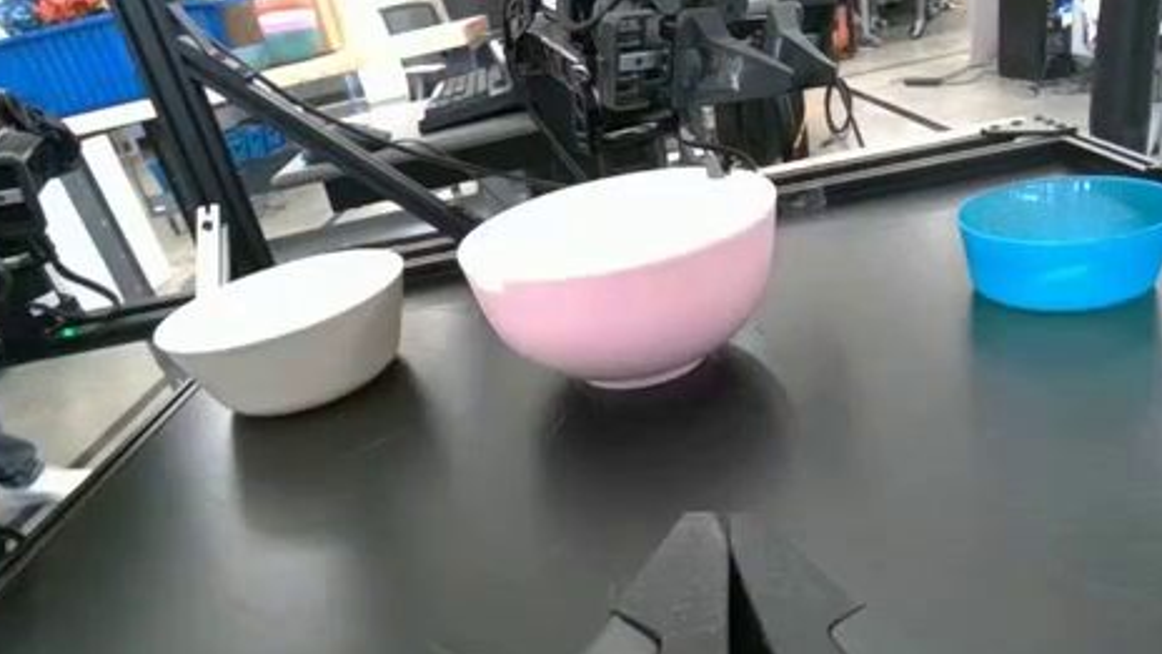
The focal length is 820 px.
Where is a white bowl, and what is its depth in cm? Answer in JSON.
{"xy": [286, 339], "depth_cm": 51.0}
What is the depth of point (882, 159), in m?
0.736
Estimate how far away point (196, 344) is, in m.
0.581
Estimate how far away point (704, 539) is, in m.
0.095
